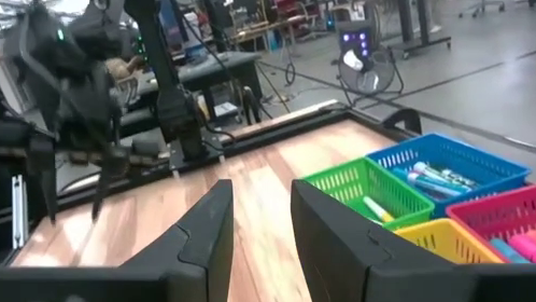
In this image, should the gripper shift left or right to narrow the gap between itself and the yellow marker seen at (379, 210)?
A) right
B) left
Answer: A
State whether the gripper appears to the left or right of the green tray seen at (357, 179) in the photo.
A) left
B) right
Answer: A
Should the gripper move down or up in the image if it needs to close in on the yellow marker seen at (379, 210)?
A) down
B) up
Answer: A
